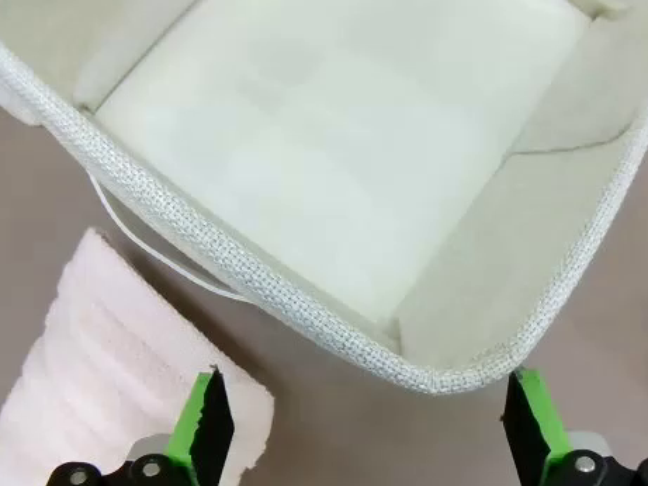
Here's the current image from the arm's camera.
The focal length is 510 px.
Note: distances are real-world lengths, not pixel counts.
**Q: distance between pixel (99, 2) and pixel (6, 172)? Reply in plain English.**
The straight-line distance between pixel (99, 2) and pixel (6, 172) is 11.4 centimeters.

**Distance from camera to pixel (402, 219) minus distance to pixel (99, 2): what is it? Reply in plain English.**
The offset in depth of pixel (402, 219) relative to pixel (99, 2) is 5.4 centimeters.

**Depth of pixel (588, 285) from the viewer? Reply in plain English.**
The depth at pixel (588, 285) is 26.4 centimeters.

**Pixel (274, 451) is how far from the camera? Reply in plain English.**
From where the picture was taken, pixel (274, 451) is about 24.0 centimeters away.

